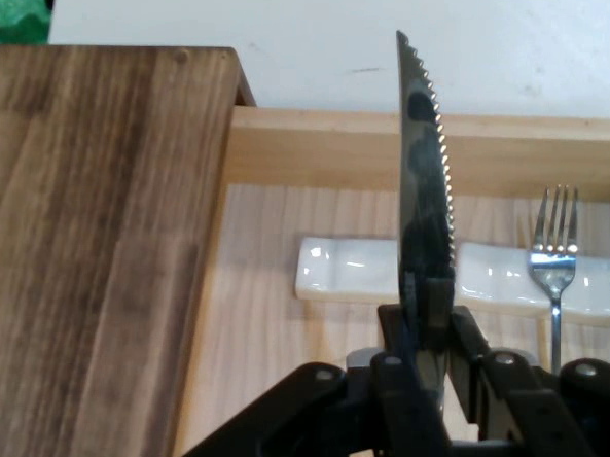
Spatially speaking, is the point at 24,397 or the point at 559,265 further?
the point at 559,265

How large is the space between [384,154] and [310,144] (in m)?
0.050

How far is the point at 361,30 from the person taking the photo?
21.70 inches

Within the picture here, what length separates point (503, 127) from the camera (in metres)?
0.379

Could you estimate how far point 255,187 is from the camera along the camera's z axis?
19.35 inches

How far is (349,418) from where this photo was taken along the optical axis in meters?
0.130

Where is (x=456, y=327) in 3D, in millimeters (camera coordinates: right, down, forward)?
(39, 26, 161)

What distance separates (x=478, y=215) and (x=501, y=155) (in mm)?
69

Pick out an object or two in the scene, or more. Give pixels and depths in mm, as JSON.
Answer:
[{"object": "fork", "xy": [554, 264], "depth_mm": 416}]

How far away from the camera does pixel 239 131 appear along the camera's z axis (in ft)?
1.338

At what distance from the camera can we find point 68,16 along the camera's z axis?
0.603m

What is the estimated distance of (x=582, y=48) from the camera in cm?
51.4

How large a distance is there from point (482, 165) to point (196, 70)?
0.197m

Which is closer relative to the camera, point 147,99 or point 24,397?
point 24,397

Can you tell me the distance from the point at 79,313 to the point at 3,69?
0.185m

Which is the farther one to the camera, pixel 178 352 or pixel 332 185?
pixel 332 185

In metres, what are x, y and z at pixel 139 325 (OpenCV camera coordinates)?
(-0.092, 0.054, 0.346)

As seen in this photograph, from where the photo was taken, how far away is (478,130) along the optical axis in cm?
38.1
